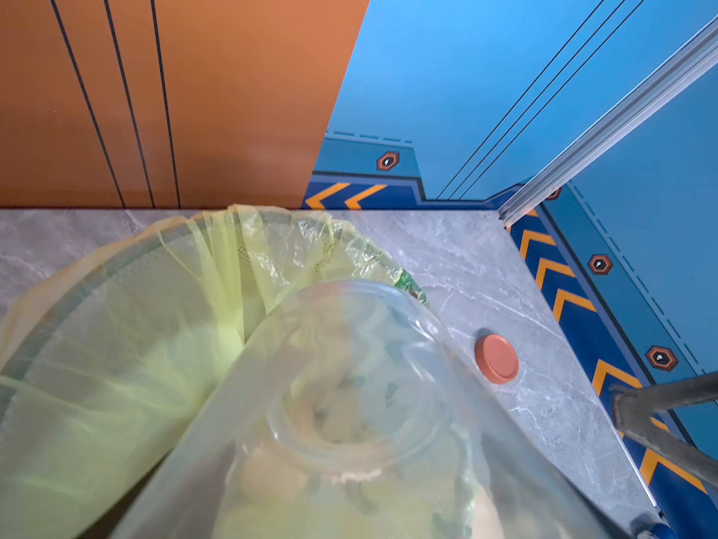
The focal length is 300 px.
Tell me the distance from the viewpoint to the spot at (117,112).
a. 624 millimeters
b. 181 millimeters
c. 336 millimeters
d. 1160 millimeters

c

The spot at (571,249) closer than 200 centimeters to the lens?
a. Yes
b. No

a

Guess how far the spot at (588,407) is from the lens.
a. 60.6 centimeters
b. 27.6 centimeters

a

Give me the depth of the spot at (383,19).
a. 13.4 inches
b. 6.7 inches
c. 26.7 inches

a

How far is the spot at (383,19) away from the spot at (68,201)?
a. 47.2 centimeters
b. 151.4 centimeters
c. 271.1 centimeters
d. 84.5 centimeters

a

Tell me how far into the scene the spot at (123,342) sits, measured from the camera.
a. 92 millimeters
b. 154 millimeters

b

